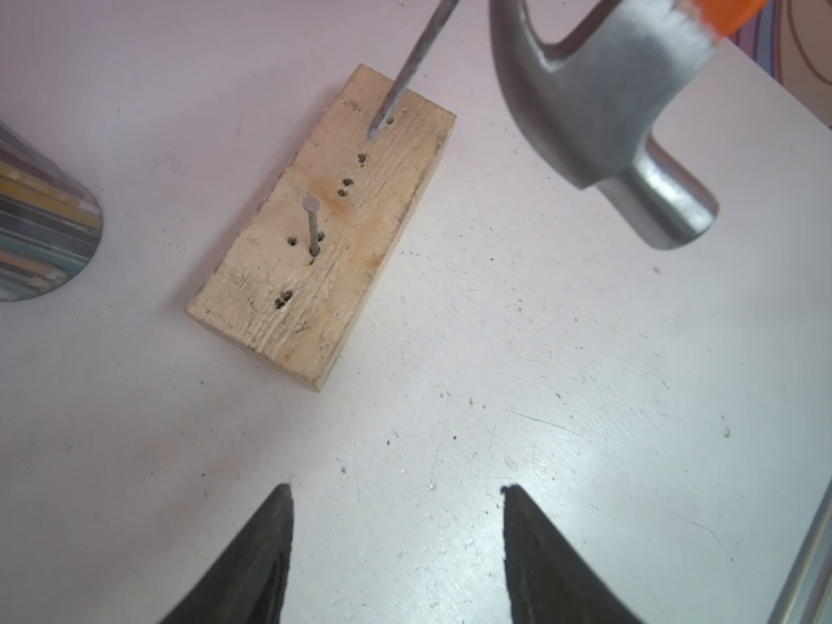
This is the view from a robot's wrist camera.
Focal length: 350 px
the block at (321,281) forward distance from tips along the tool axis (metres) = 0.121
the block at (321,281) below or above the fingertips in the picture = above
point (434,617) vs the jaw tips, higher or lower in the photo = lower
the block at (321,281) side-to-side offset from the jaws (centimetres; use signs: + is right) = -4.2
